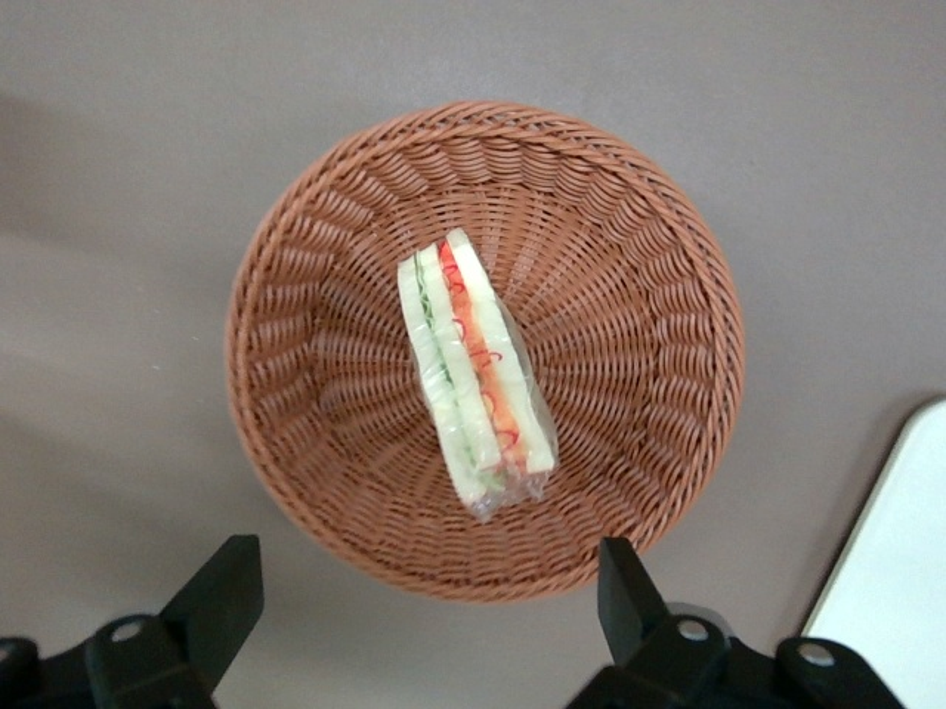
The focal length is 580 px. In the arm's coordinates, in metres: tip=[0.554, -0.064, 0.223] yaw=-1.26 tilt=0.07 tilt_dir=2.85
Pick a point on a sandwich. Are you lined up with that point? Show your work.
Sandwich: at (473, 378)
Going straight down, the gripper lands at: (459, 420)
Offset right in the picture ≈ 0.006 m
Offset up in the picture ≈ 0.017 m
Picture right, in the arm's axes = (cos(yaw), sin(yaw)) = (cos(-1.26), sin(-1.26)) = (0.306, -0.952)
Picture up, in the arm's axes = (-sin(yaw), cos(yaw)) = (0.952, 0.306)
Move = offset right × picture right + offset up × picture up = 0.006 × (0.306, -0.952) + 0.017 × (0.952, 0.306) = (0.018, -0.001) m
New position = tip + move = (0.554, -0.064) + (0.018, -0.001) = (0.572, -0.065) m
Length of the move = √(0.018² + (-0.001)²) = 0.018 m
Lined up (within 0.02 m)? 0.018 < 0.02, so yes
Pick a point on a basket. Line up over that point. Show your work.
Basket: at (309, 266)
Going straight down, the gripper lands at: (459, 420)
Offset right in the picture ≈ -0.093 m
Offset up in the picture ≈ 0.069 m
Picture right, in the arm's axes = (cos(yaw), sin(yaw)) = (cos(-1.26), sin(-1.26)) = (0.306, -0.952)
Picture up, in the arm's axes = (-sin(yaw), cos(yaw)) = (0.952, 0.306)
Move = offset right × picture right + offset up × picture up = -0.093 × (0.306, -0.952) + 0.069 × (0.952, 0.306) = (0.037, 0.110) m
New position = tip + move = (0.554, -0.064) + (0.037, 0.110) = (0.591, 0.046) m
Length of the move = √(0.037² + 0.110²) = 0.116 m
Lined up to begin with (within 0.02 m)? 0.116 ≥ 0.02, so no
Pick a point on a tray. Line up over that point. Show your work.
Tray: at (902, 593)
Going straight down, the gripper lands at: (459, 420)
Offset right in the picture ≈ 0.307 m
Offset up in the picture ≈ -0.168 m
Picture right, in the arm's axes = (cos(yaw), sin(yaw)) = (cos(-1.26), sin(-1.26)) = (0.306, -0.952)
Picture up, in the arm's axes = (-sin(yaw), cos(yaw)) = (0.952, 0.306)
Move = offset right × picture right + offset up × picture up = 0.307 × (0.306, -0.952) + (-0.168) × (0.952, 0.306) = (-0.066, -0.344) m
New position = tip + move = (0.554, -0.064) + (-0.066, -0.344) = (0.488, -0.408) m
Length of the move = √((-0.066)² + (-0.344)²) = 0.350 m
Lined up to begin with (within 0.02 m)? 0.350 ≥ 0.02, so no
